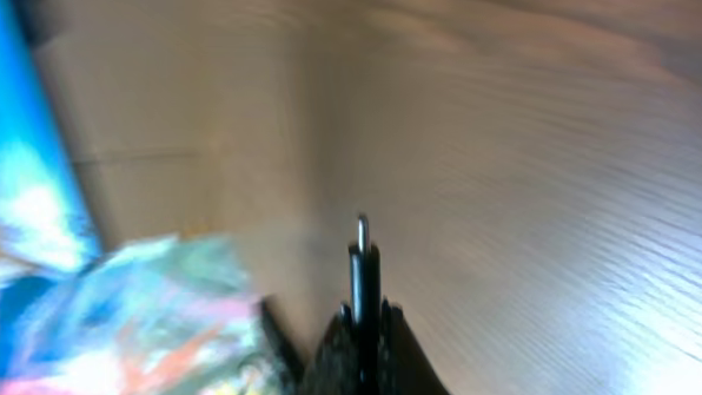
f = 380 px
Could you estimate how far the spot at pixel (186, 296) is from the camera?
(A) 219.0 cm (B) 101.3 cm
(B) 101.3 cm

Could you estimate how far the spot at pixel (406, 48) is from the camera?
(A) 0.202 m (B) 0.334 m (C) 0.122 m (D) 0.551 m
(A) 0.202 m

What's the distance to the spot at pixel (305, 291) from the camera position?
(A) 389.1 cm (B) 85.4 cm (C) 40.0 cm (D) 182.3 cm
(C) 40.0 cm

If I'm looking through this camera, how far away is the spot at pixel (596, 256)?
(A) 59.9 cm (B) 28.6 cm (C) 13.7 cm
(C) 13.7 cm

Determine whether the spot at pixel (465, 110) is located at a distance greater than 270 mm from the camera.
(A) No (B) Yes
(A) No

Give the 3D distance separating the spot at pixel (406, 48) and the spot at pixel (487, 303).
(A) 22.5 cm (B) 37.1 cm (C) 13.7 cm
(C) 13.7 cm

